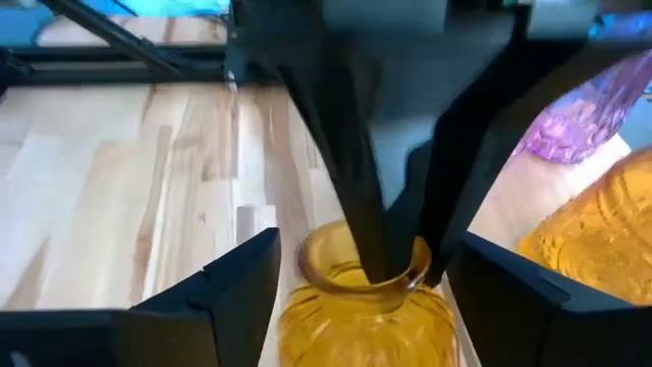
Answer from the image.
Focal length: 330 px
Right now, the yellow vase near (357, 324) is 0.031 m from the gripper tips.
